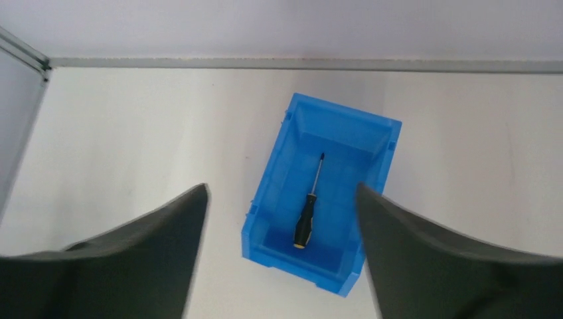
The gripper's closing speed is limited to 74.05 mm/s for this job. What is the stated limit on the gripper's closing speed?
74.05 mm/s
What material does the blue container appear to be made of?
The blue container appears to be made of plastic.
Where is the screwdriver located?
Inside the blue bin
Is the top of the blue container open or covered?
Open
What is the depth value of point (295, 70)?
The camera is 548 mm from point (295, 70).
